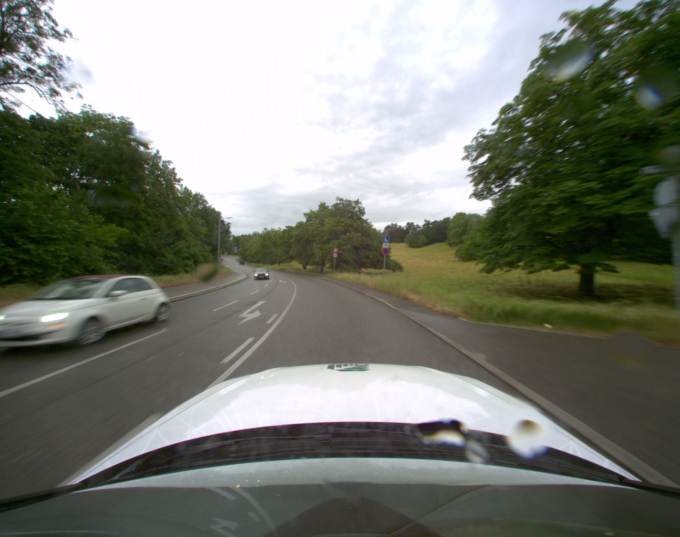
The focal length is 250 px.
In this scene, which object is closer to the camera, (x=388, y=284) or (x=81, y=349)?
(x=81, y=349)

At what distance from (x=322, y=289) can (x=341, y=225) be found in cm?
2065

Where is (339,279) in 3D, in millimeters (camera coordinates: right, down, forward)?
(-583, 1322, 26339)

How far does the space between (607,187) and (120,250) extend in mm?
31609

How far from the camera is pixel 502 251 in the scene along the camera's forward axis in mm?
12091

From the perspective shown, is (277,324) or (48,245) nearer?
(277,324)

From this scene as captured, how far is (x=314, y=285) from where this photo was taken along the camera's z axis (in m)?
21.3

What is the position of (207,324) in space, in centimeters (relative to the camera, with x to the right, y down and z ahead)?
(-389, 161, 723)

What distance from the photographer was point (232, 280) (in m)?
28.9

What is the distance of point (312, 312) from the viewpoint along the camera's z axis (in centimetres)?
877

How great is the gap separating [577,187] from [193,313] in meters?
13.8

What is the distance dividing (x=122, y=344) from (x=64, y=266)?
43.2 ft

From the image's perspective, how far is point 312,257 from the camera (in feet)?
146

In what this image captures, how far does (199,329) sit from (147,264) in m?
21.7

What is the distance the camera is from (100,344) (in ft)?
18.6

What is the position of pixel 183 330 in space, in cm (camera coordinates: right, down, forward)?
(-418, 163, 658)

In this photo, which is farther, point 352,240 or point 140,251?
point 352,240

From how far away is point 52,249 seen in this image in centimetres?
1293

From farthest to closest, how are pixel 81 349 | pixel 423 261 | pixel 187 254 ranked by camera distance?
pixel 423 261 → pixel 187 254 → pixel 81 349

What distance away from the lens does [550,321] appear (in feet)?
21.1

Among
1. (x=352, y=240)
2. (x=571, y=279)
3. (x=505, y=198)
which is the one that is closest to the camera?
(x=505, y=198)

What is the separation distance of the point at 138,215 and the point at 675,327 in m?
33.1

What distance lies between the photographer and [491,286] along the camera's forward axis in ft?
57.4
